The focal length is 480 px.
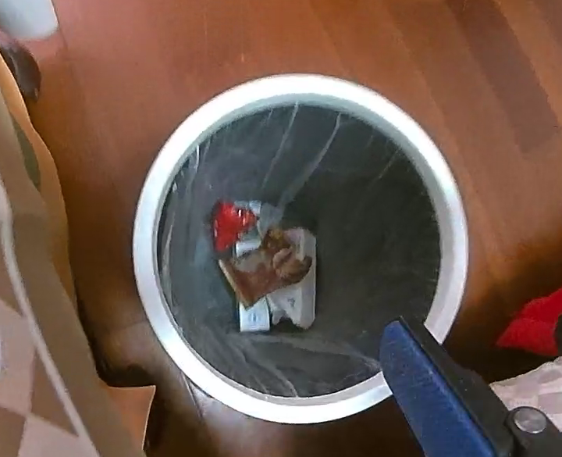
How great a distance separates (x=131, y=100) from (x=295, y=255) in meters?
0.285

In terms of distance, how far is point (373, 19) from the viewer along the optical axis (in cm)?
66.5

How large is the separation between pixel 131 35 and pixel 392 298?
46.9cm

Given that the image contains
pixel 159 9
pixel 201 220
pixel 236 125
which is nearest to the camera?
pixel 236 125

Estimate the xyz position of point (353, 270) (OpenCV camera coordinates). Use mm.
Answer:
(73, 43, 478)

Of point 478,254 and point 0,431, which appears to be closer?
point 0,431

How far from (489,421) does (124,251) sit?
528 millimetres

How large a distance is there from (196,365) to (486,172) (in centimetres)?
55.0

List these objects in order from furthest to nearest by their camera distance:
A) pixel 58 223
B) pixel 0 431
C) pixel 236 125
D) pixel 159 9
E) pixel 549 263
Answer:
pixel 549 263
pixel 159 9
pixel 236 125
pixel 58 223
pixel 0 431

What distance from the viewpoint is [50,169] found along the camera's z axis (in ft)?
1.022

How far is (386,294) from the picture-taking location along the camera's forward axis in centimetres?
41.4

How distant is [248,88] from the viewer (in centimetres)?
32.7

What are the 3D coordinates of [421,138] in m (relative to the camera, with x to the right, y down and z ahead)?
(0.110, -0.066, 0.353)

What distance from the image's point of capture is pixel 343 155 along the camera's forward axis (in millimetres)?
415

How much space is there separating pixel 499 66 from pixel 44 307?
757 millimetres

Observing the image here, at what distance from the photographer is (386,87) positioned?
2.143 feet

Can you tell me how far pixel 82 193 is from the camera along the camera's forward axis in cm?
54.8

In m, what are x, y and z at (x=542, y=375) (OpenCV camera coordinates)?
(0.246, 0.137, 0.381)

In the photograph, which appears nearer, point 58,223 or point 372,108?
point 58,223

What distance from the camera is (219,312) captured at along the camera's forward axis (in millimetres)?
525

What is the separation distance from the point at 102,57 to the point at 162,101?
10.5 cm

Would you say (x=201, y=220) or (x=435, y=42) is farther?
(x=435, y=42)

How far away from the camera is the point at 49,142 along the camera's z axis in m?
0.545
